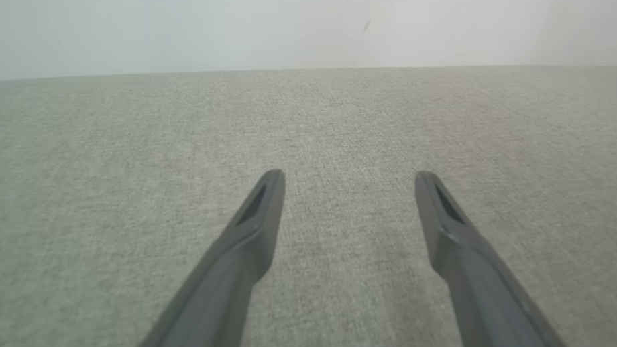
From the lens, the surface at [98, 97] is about 21.8 centimetres away.
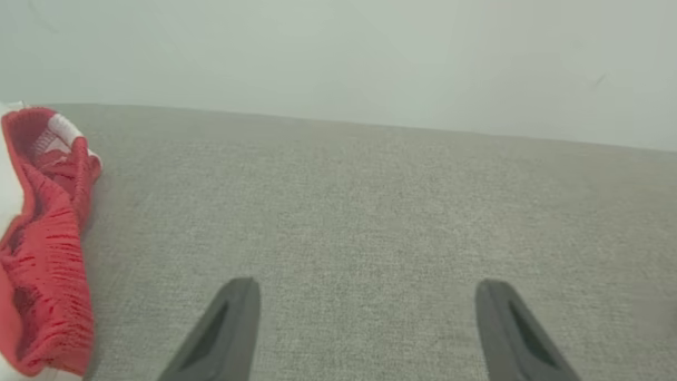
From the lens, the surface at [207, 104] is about 60.7 centimetres away.
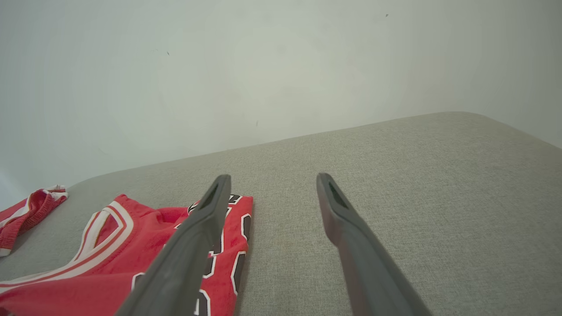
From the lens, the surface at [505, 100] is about 55.5 centimetres away.
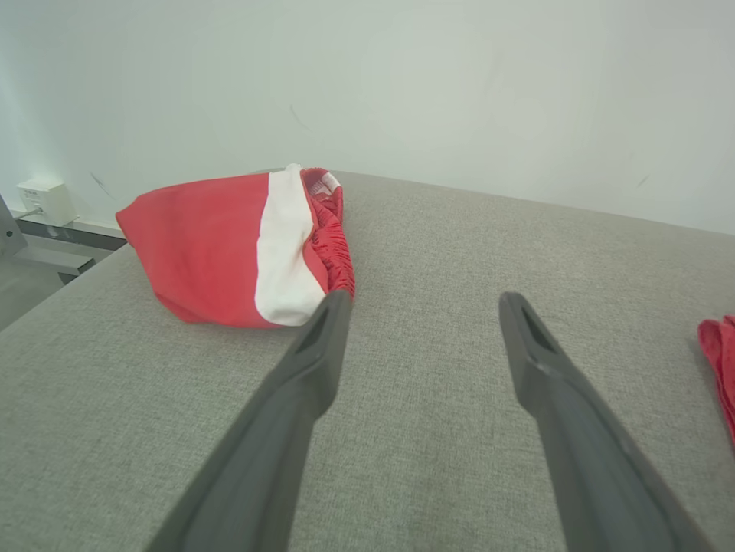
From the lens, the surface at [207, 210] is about 30.6 centimetres away.
